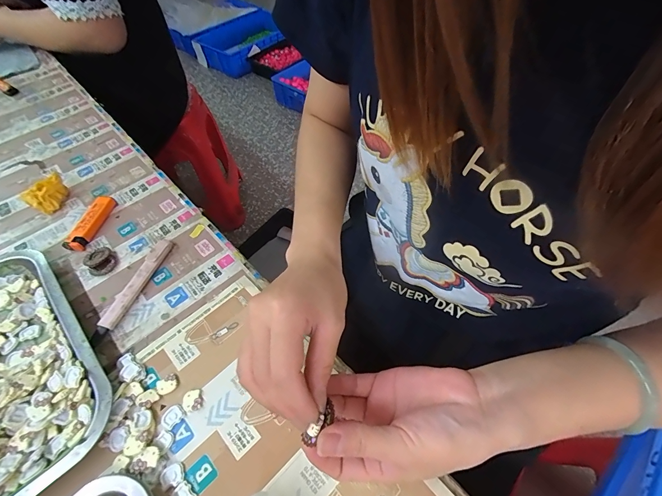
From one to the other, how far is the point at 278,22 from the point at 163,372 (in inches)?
12.98

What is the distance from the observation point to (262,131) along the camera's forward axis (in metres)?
1.807

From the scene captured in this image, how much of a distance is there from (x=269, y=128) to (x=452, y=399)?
71.85 inches

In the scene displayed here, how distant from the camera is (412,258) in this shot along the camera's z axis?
24.8cm

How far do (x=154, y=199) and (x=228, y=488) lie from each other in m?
0.353

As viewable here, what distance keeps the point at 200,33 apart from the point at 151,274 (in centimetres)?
239.0

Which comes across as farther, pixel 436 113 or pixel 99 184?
pixel 99 184

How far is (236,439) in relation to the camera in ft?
0.871

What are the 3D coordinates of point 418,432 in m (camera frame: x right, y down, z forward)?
(0.051, 0.108, 0.190)

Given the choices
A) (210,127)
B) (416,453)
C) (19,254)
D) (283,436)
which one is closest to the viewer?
(416,453)

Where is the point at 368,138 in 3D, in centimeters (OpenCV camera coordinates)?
(2.5, -7.5, 22.1)

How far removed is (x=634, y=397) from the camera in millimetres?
206

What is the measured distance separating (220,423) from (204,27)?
269.4cm

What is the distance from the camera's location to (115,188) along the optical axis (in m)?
0.455

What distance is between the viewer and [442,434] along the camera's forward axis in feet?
0.611

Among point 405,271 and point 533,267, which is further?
point 405,271

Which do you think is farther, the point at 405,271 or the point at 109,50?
the point at 109,50

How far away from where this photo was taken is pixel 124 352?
313 millimetres

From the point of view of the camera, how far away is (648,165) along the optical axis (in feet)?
0.372

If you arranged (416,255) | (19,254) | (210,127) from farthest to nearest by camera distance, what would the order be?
1. (210,127)
2. (19,254)
3. (416,255)

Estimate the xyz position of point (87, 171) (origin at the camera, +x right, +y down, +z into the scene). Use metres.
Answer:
(-0.356, -0.113, 0.477)

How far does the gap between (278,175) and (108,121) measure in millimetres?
1044

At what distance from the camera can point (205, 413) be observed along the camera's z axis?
0.277 meters
